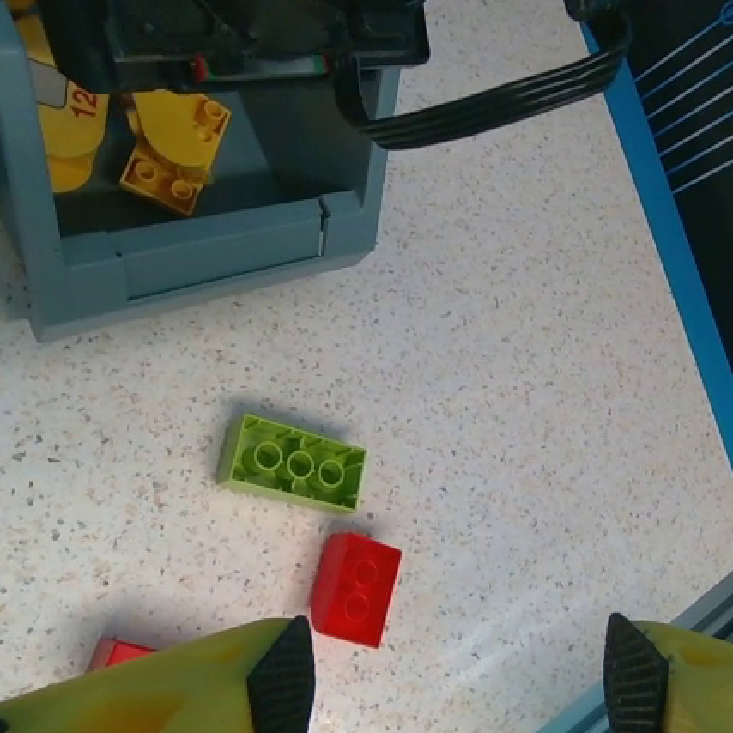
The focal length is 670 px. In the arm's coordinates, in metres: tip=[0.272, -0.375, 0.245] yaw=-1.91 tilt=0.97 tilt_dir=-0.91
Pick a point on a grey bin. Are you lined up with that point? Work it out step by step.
Grey bin: at (194, 256)
Spot straight below the gripper: (108, 623)
Offset right in the picture ≈ 0.001 m
Offset up in the picture ≈ 0.142 m
Picture right, in the arm's axes = (cos(yaw), sin(yaw)) = (cos(-1.91), sin(-1.91)) = (-0.333, -0.943)
Picture up, in the arm's axes = (-sin(yaw), cos(yaw)) = (0.943, -0.333)
Move = offset right · picture right + offset up · picture up = 0.001 · (-0.333, -0.943) + 0.142 · (0.943, -0.333) = (0.134, -0.048) m
Target = tip + move = (0.272, -0.375) + (0.134, -0.048) = (0.406, -0.423) m
Length of the move = √(0.134² + (-0.048)²) = 0.142 m
Lined up (within 0.02 m)? 0.142 ≥ 0.02, so no
